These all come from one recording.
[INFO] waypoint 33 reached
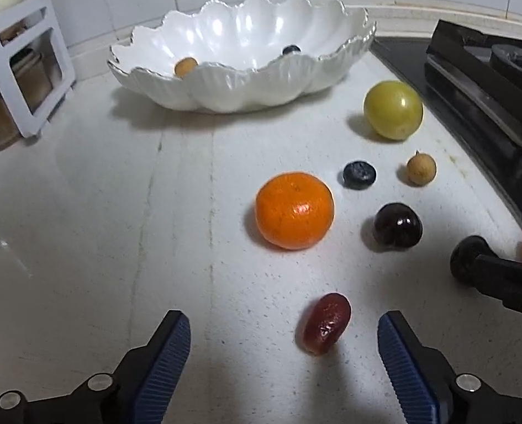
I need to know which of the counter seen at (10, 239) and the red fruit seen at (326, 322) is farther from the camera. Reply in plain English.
The counter is the farther one.

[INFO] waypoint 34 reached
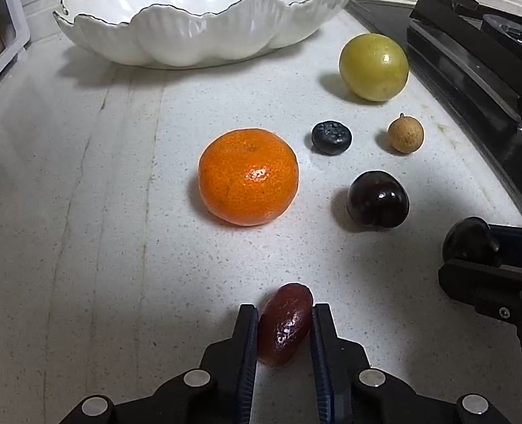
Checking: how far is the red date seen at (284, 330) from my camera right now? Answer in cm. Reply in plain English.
11.1 centimeters or so.

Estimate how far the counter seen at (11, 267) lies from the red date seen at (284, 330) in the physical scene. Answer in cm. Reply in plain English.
I'd say 14.8 centimeters.

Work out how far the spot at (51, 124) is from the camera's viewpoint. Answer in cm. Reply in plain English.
The camera is 22.5 centimeters from the spot at (51, 124).

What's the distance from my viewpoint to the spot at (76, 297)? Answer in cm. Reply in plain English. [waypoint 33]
Approximately 18.9 centimeters.

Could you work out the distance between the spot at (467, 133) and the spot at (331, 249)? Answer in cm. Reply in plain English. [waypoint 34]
It comes to 14.7 centimeters.

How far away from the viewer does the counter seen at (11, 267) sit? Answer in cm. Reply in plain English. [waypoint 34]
14.5 centimeters.

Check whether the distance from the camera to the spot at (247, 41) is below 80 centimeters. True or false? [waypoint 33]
true

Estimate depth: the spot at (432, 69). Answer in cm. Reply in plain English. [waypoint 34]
Estimated at 25.2 centimeters.

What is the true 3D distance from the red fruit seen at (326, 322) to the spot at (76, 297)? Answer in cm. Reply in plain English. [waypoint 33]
Roughly 15.4 centimeters in a straight line.

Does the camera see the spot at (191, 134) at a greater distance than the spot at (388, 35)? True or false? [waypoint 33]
false

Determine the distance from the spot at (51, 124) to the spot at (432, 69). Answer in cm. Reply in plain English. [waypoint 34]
Just about 31.9 centimeters.

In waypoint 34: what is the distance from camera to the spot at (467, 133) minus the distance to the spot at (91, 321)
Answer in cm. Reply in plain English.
Roughly 7.5 centimeters.

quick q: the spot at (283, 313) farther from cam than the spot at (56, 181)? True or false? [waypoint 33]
false

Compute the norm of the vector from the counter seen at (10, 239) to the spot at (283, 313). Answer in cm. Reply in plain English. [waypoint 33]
Approximately 24.1 centimeters.

